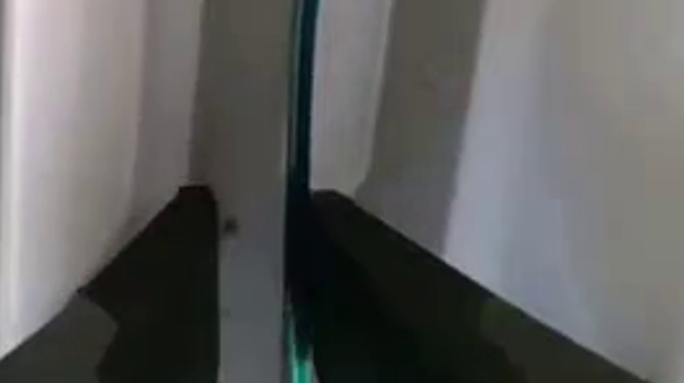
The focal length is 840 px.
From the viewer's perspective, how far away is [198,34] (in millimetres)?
98

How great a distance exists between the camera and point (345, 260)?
0.287 ft

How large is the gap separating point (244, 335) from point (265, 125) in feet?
0.09

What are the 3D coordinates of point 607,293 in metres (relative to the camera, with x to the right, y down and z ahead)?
(0.031, 0.012, 0.110)

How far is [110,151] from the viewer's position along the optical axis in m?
0.10

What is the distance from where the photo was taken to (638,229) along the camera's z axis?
10.7cm

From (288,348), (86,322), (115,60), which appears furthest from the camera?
(288,348)

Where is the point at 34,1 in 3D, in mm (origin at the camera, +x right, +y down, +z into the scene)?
(-32, -20, 82)

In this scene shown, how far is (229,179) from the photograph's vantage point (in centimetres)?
10.5

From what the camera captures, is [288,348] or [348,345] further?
[288,348]

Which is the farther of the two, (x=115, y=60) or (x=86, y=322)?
(x=115, y=60)

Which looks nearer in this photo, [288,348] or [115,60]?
[115,60]

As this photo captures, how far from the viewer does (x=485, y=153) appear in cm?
10.8

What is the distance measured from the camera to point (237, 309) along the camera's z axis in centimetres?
11.1

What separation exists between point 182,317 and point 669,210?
0.196 feet

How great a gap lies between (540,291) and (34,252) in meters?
0.06

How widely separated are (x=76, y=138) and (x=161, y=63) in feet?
0.04

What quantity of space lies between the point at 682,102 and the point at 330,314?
46 mm

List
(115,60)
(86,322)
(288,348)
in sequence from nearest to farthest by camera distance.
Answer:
(86,322), (115,60), (288,348)

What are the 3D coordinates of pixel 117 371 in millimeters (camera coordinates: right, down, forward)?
(-16, 13, 61)

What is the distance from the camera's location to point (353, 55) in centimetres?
10.2

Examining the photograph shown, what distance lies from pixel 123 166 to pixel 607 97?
0.187 ft

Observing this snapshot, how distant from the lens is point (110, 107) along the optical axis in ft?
0.31
